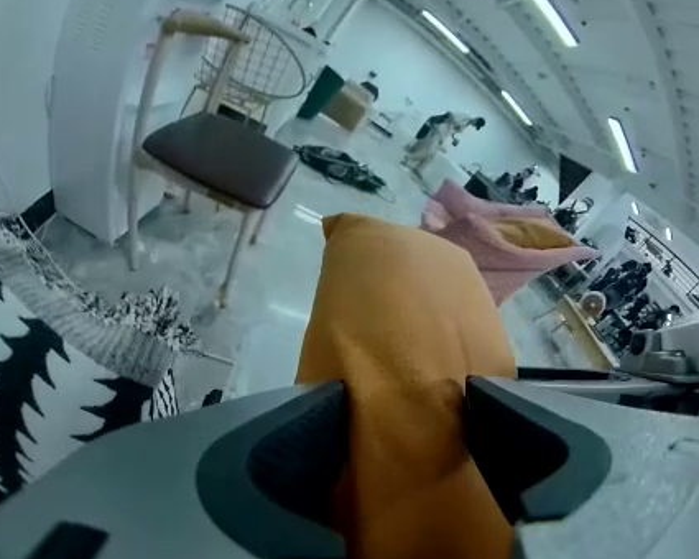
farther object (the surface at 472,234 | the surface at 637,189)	The surface at 637,189.
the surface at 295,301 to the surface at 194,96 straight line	0.9 meters.
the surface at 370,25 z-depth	3.7 meters.
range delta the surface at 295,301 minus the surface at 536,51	-1.1 meters.
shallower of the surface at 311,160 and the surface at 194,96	The surface at 194,96.
